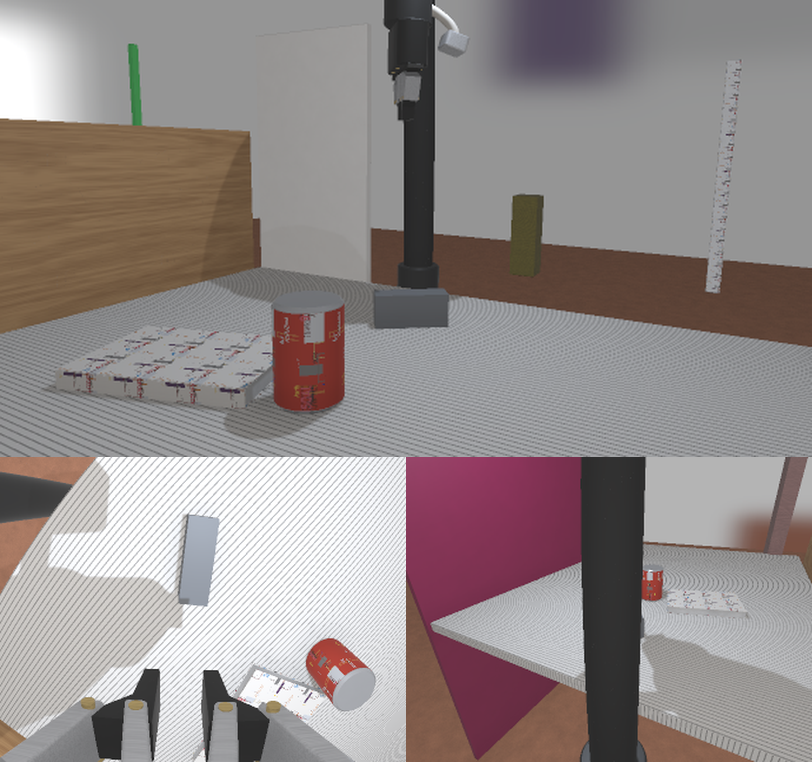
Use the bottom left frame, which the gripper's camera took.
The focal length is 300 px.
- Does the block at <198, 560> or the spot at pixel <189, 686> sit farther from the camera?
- The spot at pixel <189, 686>.
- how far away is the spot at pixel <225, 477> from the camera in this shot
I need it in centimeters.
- 37.7 centimetres.
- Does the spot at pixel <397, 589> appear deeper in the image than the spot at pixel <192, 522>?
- Yes.
